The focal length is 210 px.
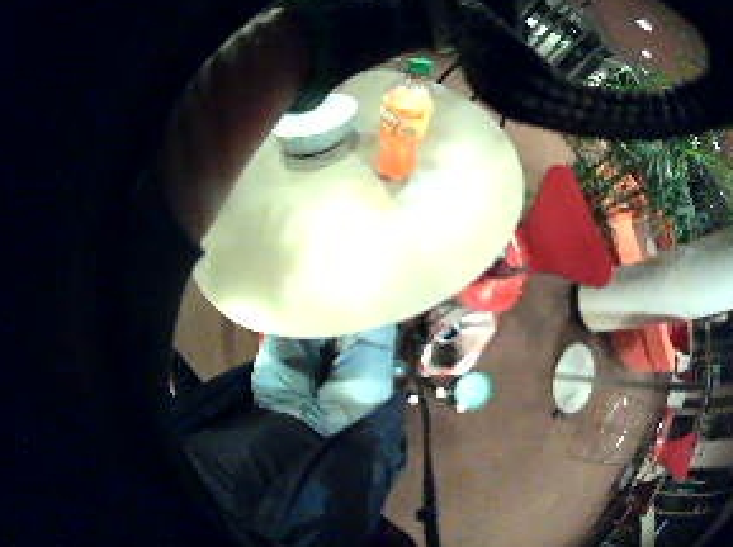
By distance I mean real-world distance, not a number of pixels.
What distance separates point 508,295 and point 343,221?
0.55m

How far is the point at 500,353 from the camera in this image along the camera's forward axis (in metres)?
0.84

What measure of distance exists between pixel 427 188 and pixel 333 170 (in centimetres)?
20.0

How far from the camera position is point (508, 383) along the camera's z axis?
30.96 inches

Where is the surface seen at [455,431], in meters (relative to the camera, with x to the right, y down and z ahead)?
(0.369, 0.835, 0.806)

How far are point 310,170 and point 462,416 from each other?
117.3 centimetres

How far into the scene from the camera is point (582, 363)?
2.166ft

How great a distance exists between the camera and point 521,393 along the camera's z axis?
74.9cm

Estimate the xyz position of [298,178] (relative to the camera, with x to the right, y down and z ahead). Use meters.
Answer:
(-0.155, -0.187, 0.399)

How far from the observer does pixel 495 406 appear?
776 millimetres

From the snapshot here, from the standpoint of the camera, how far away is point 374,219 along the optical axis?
363 mm

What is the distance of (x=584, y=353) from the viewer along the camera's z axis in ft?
2.17

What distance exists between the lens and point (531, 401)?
2.356ft

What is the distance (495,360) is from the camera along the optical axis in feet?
2.75

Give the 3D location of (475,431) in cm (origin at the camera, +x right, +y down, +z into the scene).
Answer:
(47.4, 84.9, 77.3)

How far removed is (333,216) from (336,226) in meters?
0.02
